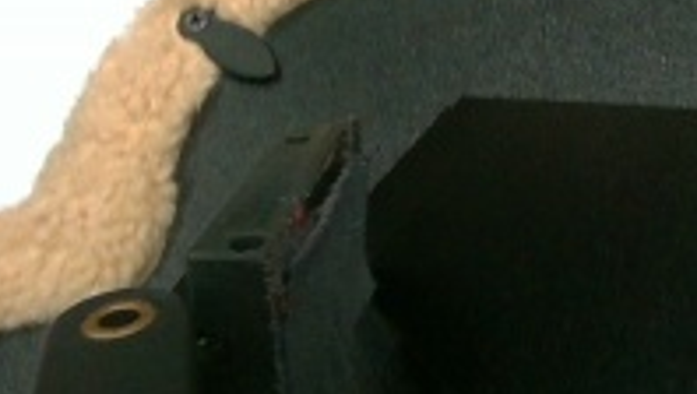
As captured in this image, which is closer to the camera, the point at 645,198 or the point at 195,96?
the point at 645,198

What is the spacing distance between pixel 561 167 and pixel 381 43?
0.058m

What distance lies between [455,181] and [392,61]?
43 mm

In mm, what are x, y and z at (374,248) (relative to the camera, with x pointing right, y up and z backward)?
(4, -7, -110)

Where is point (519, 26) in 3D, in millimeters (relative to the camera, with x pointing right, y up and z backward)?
(31, 31, -137)

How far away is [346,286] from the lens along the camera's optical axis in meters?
0.095

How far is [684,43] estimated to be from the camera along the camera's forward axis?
0.128 m

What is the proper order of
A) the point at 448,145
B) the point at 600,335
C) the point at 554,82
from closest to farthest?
1. the point at 600,335
2. the point at 448,145
3. the point at 554,82

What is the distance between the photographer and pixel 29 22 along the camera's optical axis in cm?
24.6

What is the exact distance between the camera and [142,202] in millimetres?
134

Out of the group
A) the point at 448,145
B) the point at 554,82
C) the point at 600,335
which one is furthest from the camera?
the point at 554,82

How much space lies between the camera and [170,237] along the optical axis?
135mm

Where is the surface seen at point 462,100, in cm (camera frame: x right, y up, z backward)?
(2.0, 1.7, -13.1)

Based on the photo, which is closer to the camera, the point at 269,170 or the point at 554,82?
the point at 269,170

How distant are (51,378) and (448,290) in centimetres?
4.5

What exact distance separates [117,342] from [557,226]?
0.157ft

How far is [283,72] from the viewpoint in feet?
0.462

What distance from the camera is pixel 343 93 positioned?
0.454 feet

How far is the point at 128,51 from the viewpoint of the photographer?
0.141 meters

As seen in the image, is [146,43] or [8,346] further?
[146,43]

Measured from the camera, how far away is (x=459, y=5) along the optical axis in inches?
5.52

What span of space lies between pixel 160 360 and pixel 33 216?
0.246 ft

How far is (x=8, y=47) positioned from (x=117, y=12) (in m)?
0.032
